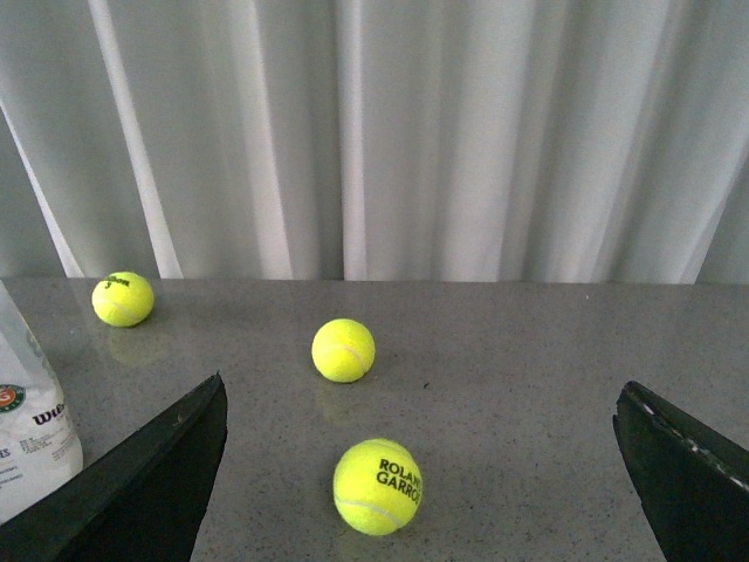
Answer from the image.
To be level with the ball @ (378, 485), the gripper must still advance 141 mm.
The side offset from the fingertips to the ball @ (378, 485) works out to 6 mm to the left.
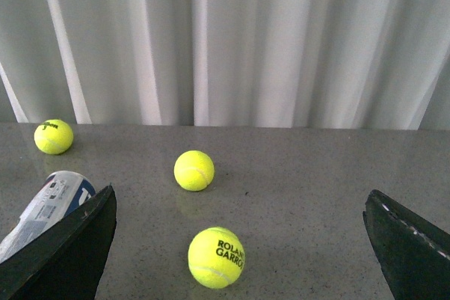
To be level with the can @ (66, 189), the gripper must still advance 235 mm.
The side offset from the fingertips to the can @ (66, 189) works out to 207 mm to the left.
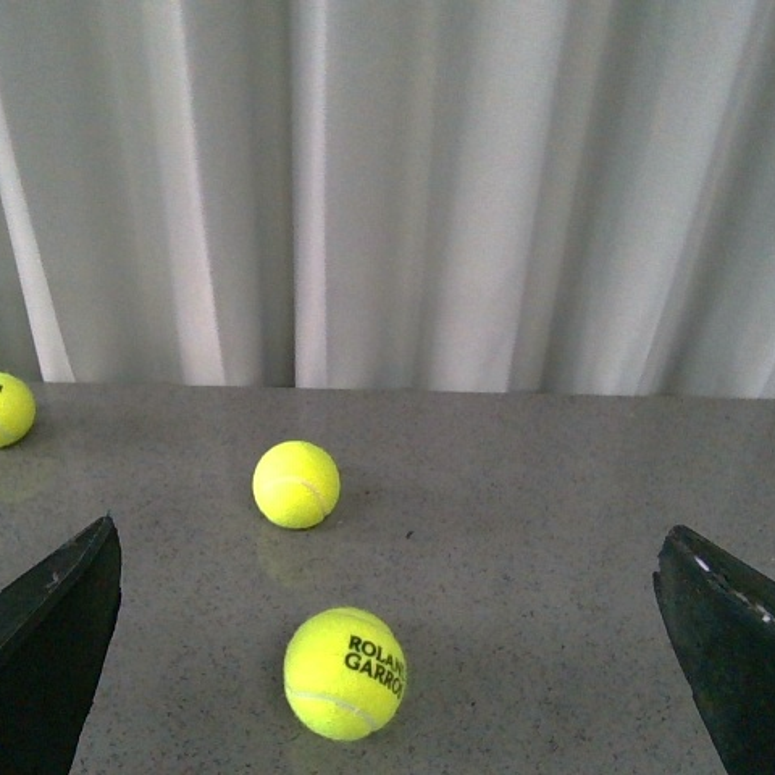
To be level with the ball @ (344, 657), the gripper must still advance 146 mm.
